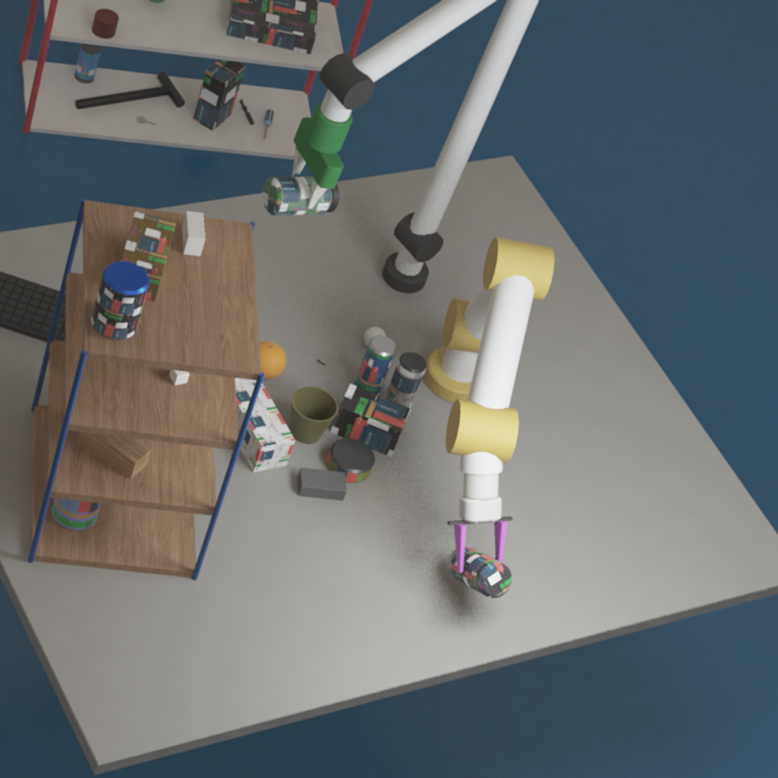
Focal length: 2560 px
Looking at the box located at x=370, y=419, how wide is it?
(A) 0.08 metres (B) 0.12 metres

(B)

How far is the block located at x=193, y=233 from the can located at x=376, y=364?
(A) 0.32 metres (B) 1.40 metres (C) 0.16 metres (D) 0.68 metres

(D)

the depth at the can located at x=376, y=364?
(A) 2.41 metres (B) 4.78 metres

(B)

